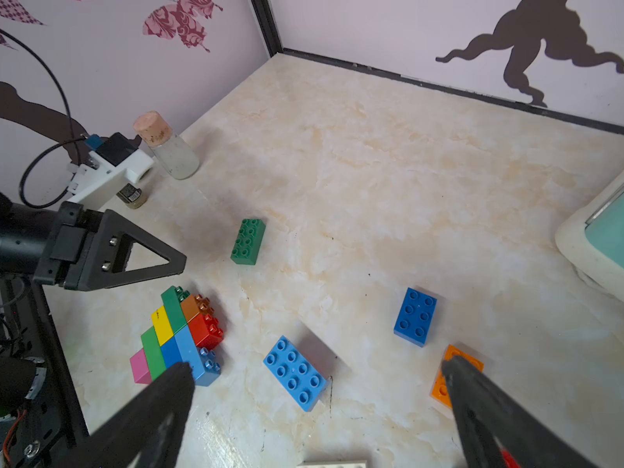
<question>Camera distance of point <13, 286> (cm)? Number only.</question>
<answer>50.1</answer>
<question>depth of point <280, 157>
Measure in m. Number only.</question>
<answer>0.515</answer>
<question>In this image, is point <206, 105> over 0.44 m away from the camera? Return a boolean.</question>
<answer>True</answer>
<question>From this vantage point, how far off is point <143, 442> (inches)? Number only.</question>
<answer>2.9</answer>
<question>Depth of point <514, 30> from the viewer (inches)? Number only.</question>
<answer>15.0</answer>
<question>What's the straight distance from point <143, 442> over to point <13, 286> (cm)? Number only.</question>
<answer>66.0</answer>
